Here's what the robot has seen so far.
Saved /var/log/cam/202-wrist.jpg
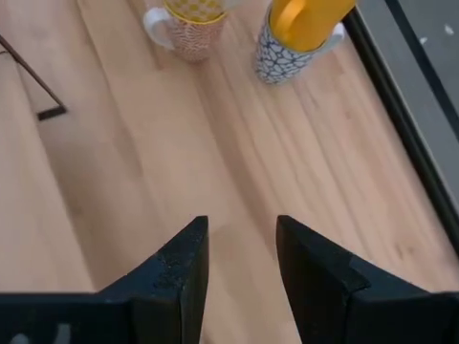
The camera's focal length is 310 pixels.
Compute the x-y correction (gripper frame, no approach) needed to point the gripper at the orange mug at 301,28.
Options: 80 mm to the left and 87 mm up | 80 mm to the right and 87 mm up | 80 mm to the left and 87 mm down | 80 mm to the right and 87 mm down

80 mm to the right and 87 mm up

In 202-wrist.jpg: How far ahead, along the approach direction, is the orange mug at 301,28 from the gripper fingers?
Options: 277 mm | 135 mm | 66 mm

277 mm

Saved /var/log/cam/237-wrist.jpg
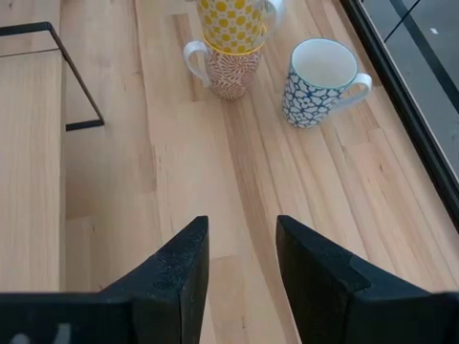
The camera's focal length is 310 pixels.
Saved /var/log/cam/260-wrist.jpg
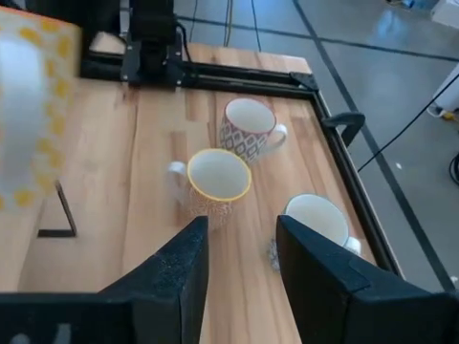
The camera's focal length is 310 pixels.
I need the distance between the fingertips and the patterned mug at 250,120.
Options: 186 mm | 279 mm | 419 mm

419 mm

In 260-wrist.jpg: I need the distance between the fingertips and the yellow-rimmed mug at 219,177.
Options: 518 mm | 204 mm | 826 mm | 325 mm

325 mm

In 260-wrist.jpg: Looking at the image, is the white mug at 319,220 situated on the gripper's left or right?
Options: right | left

right

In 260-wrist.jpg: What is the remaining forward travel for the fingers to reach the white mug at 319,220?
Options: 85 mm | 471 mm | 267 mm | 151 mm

267 mm

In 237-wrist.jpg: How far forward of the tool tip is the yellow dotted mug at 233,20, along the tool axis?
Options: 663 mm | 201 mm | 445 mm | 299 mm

299 mm

